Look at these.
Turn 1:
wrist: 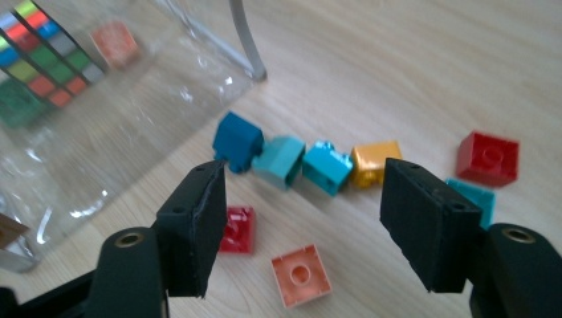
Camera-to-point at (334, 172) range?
19.4 centimetres.

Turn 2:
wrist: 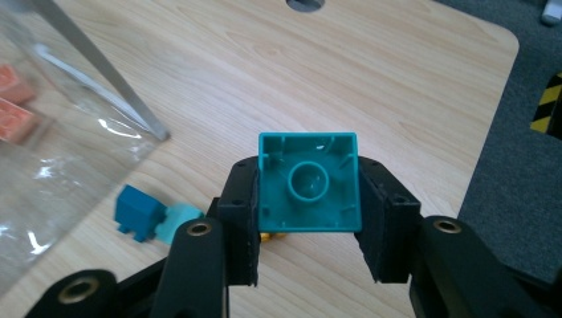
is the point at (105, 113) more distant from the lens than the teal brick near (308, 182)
Yes.

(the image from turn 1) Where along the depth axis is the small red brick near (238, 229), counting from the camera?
19.5 centimetres.

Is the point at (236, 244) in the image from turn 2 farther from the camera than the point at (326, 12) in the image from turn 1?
No.

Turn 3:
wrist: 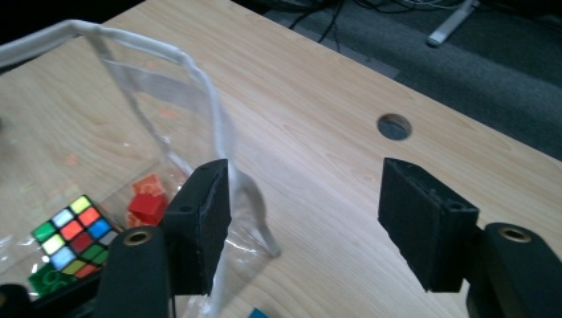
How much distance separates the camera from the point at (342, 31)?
156.8 centimetres.

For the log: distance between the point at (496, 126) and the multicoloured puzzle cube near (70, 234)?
147.8 centimetres.

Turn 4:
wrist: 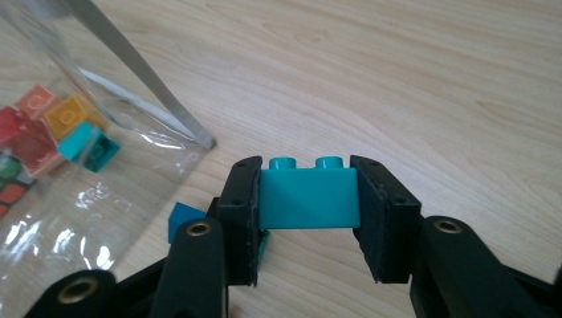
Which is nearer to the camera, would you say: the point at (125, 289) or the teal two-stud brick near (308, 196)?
The point at (125, 289).

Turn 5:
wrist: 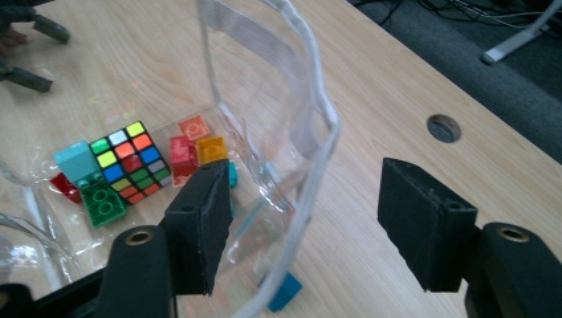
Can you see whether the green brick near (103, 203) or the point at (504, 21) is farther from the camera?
The point at (504, 21).

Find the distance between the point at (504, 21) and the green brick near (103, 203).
209.7 centimetres.

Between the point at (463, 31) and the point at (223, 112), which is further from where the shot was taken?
The point at (463, 31).

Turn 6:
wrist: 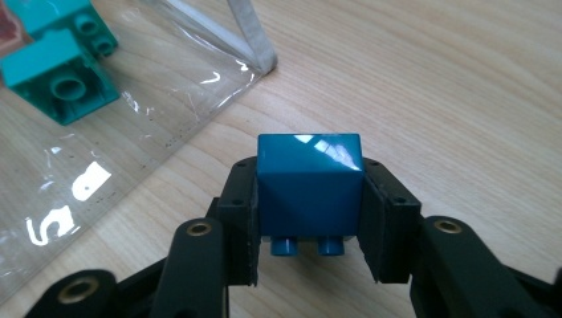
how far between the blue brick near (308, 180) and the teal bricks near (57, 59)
11.8 centimetres.

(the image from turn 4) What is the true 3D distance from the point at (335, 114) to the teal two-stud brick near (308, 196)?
17.0 centimetres.

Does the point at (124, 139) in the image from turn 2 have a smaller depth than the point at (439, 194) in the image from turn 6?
No.

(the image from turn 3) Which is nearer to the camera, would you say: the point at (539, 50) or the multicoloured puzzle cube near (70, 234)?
The multicoloured puzzle cube near (70, 234).

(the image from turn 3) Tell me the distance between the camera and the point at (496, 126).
121.3 centimetres.

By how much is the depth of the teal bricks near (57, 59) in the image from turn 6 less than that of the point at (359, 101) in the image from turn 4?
13.4 centimetres.

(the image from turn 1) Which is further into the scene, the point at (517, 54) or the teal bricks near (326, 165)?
The point at (517, 54).

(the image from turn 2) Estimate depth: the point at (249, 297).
22.1 centimetres.

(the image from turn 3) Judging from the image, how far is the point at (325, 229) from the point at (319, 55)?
30.1 centimetres.

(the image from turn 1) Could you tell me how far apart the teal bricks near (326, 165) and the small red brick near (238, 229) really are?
7.4 centimetres.

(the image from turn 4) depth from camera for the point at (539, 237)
19.7 centimetres.

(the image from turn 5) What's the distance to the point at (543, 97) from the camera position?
133.8 centimetres.

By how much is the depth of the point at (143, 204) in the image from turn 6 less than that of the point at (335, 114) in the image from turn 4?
12.6 centimetres.

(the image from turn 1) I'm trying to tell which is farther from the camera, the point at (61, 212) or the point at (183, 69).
The point at (183, 69).

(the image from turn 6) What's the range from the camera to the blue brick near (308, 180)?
8.3 centimetres.

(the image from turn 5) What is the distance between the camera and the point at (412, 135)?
39.0 centimetres.

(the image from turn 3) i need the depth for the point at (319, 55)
48.7 centimetres.

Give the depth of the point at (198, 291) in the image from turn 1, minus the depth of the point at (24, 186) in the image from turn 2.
-18.1 centimetres.

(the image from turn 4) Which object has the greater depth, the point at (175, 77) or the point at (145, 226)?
The point at (175, 77).

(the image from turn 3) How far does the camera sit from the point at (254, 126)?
40.8 centimetres.

